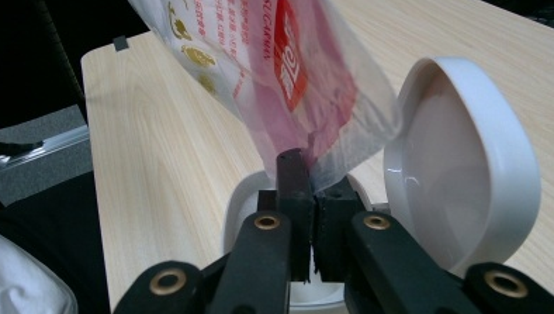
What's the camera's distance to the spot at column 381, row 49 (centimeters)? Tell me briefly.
The camera is separated from the spot at column 381, row 49 by 40.8 cm.
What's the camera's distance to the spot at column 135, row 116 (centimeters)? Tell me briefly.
The camera is separated from the spot at column 135, row 116 by 37.5 cm.
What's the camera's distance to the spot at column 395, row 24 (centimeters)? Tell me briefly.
The camera is separated from the spot at column 395, row 24 by 44.5 cm.
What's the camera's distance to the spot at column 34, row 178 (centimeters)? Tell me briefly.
The camera is separated from the spot at column 34, row 178 by 115.6 cm.
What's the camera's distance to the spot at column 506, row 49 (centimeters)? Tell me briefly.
The camera is separated from the spot at column 506, row 49 by 38.2 cm.
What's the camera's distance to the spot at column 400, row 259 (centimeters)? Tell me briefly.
The camera is separated from the spot at column 400, row 259 by 6.1 cm.
